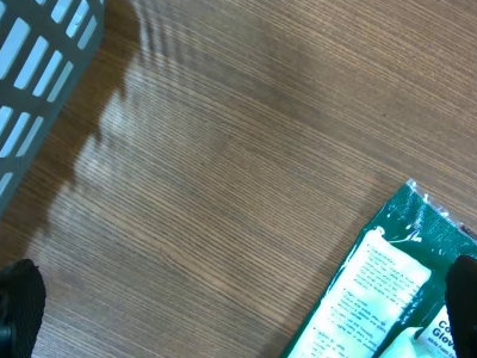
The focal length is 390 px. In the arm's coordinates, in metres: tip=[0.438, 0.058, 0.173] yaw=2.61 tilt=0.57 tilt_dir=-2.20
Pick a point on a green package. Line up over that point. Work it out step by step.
Green package: at (378, 316)
Where the gripper would land: (227, 220)
Error right in the image ≈ 0.106 m
Error up in the image ≈ -0.064 m
Image right, in the arm's axes = (cos(yaw), sin(yaw)) = (cos(2.61), sin(2.61)) = (-0.862, 0.507)
Image up, in the arm's axes = (-sin(yaw), cos(yaw)) = (-0.507, -0.862)
Move = error right × image right + error up × image up = 0.106 × (-0.862, 0.507) + (-0.064) × (-0.507, -0.862) = (-0.059, 0.109) m
New position = tip + move = (0.438, 0.058) + (-0.059, 0.109) = (0.379, 0.167) m
Length of the move = √((-0.059)² + 0.109²) = 0.124 m
Lined up before moving (within 0.02 m)? 0.124 ≥ 0.02, so no
